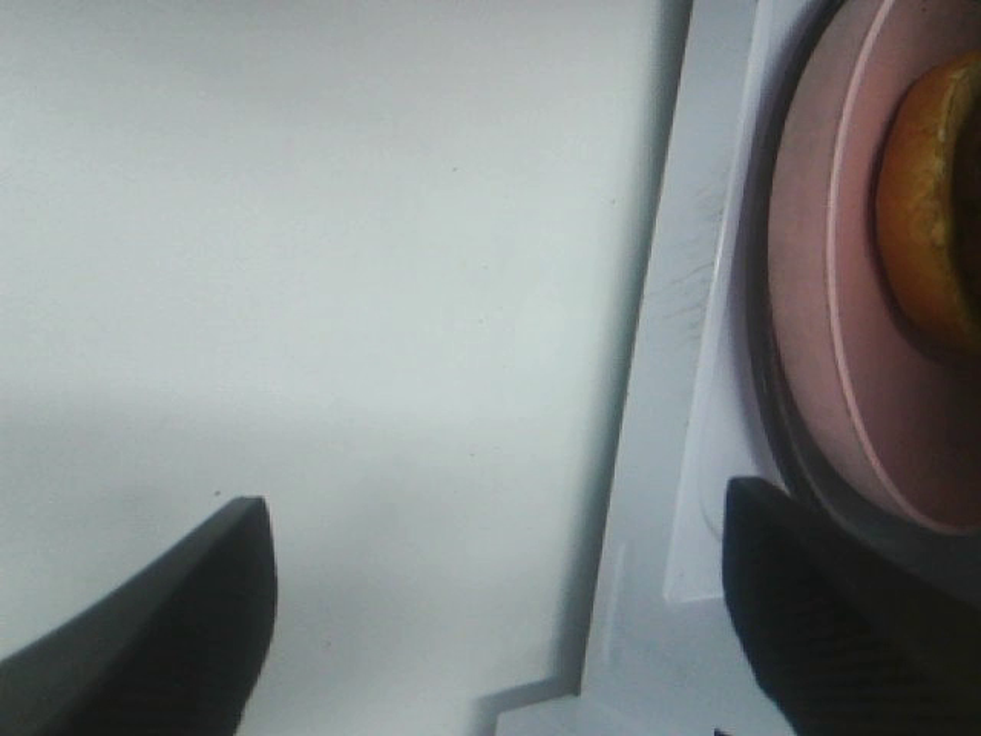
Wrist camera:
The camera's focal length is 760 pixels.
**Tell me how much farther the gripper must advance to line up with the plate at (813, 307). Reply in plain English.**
To be level with the plate at (813, 307), the gripper must still advance 11 centimetres.

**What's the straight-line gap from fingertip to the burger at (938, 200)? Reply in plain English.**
The burger at (938, 200) lies roughly 21 centimetres from the fingertips.

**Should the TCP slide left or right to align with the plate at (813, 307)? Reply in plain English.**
Measured against the claw, the plate at (813, 307) lies right.

